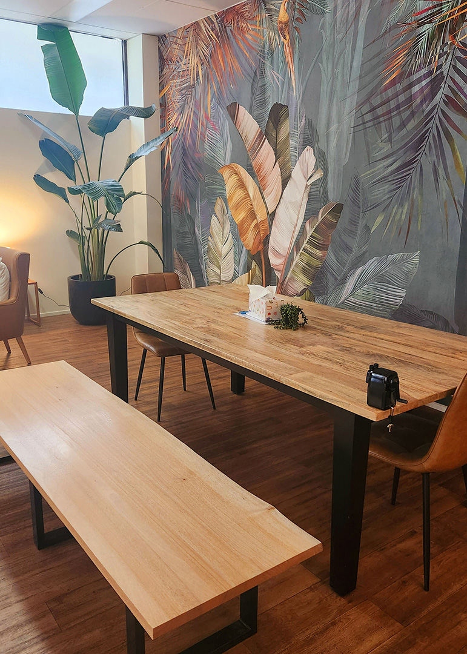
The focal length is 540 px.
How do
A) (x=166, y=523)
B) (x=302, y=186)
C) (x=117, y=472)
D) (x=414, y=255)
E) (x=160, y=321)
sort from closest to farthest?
1. (x=166, y=523)
2. (x=117, y=472)
3. (x=160, y=321)
4. (x=414, y=255)
5. (x=302, y=186)

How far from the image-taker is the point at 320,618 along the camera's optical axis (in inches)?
67.3

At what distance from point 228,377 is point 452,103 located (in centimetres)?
229

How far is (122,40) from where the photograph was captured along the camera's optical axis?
19.0 feet

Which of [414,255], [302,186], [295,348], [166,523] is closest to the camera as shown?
[166,523]

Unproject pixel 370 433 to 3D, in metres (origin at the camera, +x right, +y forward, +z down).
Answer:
(0.52, 2.04, 0.40)

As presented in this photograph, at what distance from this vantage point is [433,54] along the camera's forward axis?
124 inches

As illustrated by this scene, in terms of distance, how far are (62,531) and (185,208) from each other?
4065 mm

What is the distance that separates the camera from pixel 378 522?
7.27 feet

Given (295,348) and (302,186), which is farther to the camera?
(302,186)

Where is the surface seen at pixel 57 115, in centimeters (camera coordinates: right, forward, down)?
(-181, 554, -218)

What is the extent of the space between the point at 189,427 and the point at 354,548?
4.80 ft

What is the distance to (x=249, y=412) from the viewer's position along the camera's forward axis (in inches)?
131

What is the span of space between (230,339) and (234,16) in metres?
3.57

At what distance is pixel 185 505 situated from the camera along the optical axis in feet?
4.75

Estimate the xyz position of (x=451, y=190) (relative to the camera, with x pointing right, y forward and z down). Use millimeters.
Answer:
(1294, 3191, -811)

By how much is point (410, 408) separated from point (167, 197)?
4759 mm

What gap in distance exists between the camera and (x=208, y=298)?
3.22 m

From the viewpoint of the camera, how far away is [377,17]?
3.46m

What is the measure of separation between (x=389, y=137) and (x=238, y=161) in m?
1.63

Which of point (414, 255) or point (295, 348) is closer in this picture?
point (295, 348)

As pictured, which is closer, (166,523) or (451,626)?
(166,523)

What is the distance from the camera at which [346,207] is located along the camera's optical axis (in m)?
3.86
